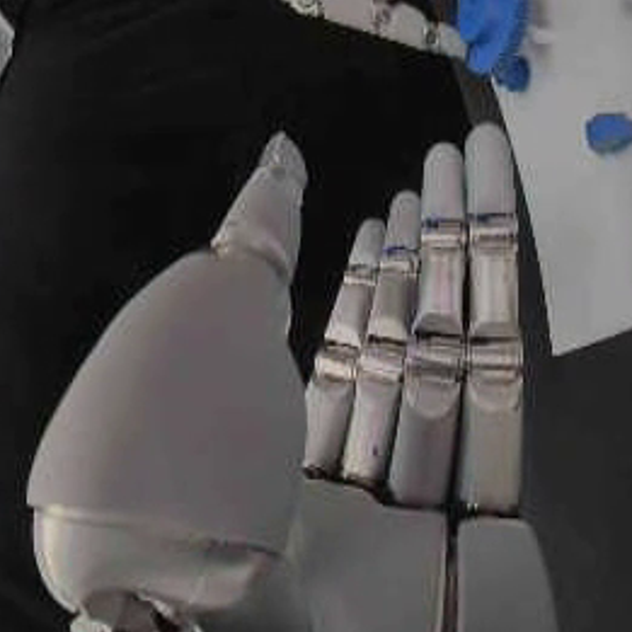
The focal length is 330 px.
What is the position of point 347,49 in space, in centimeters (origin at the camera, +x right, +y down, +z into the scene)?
(10.7, -61.4, 82.6)

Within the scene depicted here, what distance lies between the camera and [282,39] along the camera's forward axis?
844 millimetres

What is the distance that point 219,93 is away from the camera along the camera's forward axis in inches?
31.91

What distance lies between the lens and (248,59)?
83.3cm

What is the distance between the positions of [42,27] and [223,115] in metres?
1.258

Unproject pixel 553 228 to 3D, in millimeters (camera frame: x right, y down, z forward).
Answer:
(160, -43, 186)

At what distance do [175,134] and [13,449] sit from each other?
0.843 m

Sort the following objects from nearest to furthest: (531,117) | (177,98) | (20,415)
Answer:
(531,117)
(20,415)
(177,98)

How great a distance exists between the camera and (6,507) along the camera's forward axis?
0.574 metres

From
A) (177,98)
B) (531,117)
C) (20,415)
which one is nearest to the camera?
(531,117)

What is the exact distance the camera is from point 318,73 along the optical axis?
2.658ft

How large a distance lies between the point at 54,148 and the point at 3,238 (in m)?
0.300

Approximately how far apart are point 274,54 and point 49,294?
85.4cm

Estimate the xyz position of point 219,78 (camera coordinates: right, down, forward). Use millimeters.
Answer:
(-272, -556, 823)

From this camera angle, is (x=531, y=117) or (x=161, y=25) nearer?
(x=531, y=117)

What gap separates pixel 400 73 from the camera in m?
0.802

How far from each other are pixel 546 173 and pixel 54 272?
3.359 ft

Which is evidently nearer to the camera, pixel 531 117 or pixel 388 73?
pixel 531 117

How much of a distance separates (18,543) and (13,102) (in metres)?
1.352

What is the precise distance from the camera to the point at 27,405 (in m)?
0.638

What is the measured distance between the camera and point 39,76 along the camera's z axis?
886 millimetres

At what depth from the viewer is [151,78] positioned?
0.837m
